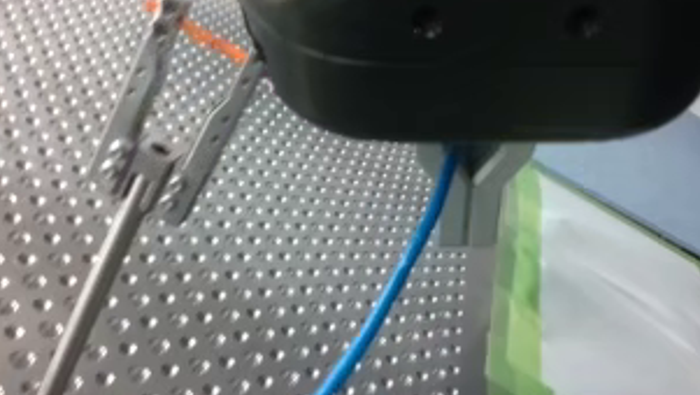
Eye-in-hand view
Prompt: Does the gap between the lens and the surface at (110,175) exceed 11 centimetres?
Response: Yes

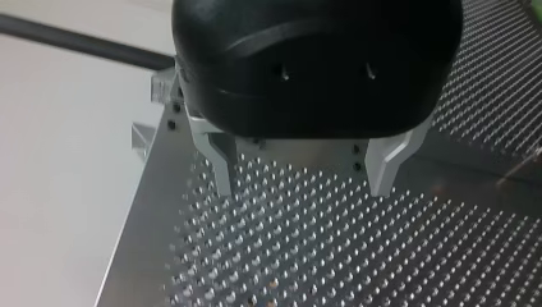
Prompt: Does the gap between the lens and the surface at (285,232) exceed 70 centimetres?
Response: No

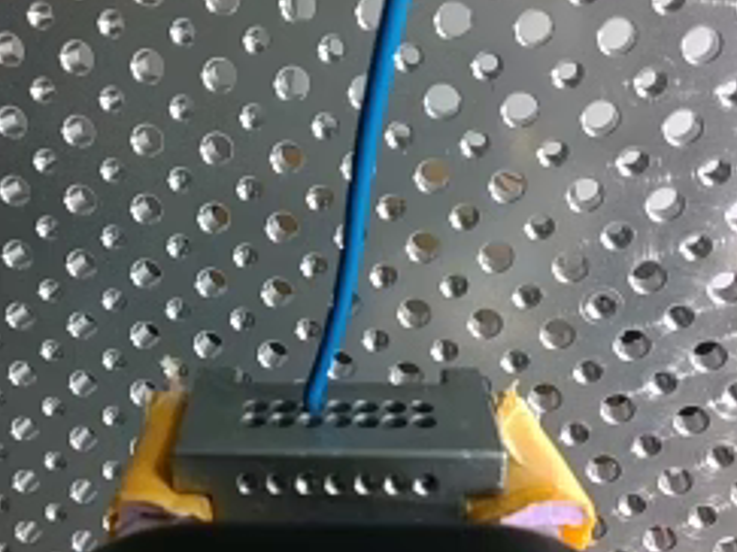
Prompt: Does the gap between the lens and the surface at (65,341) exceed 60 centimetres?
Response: No

